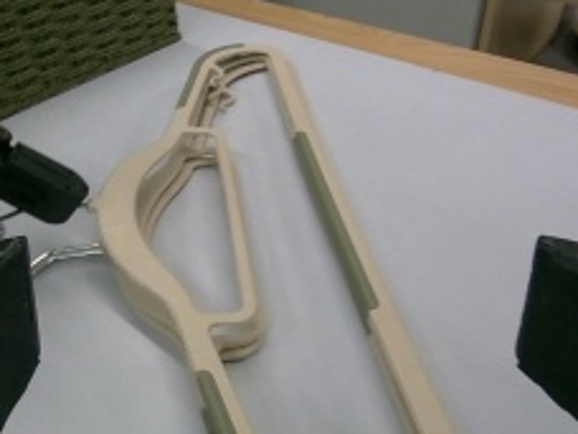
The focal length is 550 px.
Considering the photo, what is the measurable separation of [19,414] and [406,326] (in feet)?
0.551

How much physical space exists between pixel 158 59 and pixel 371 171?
23.9cm

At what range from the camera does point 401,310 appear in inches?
10.02

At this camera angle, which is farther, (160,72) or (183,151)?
(160,72)

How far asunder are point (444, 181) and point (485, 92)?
11.6 cm

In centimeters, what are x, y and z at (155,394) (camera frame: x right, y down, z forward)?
(-5.5, 7.3, 22.1)

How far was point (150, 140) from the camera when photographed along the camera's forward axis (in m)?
0.372

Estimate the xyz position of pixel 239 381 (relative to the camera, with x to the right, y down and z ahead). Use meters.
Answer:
(-0.021, 0.068, 0.226)

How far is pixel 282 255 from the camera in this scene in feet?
0.930

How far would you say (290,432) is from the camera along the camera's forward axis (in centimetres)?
20.9

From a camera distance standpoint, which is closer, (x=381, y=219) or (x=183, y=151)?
(x=381, y=219)

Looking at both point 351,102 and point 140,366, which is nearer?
point 140,366

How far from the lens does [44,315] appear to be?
0.830 ft

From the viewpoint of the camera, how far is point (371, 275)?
0.269 m

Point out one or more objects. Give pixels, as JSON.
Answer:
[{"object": "hangers", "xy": [166, 237]}]

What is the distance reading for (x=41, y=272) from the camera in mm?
276

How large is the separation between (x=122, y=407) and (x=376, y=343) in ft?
0.357

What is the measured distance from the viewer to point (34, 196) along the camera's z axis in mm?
253
